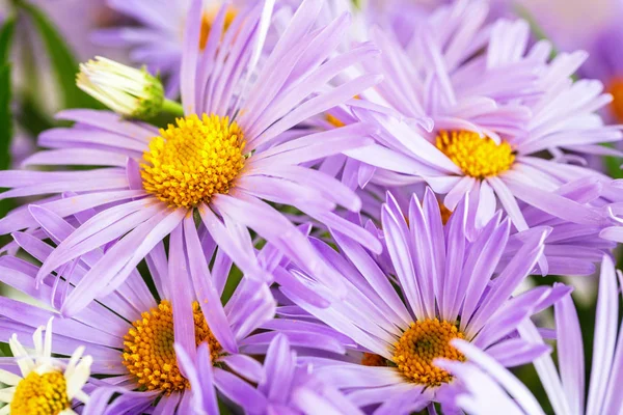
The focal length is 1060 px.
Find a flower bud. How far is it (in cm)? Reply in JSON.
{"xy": [122, 87], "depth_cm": 14.4}
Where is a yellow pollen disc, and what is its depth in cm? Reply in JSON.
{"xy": [193, 160], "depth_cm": 13.8}
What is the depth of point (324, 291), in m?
0.12
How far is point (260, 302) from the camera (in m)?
0.12
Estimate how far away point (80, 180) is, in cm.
13.8
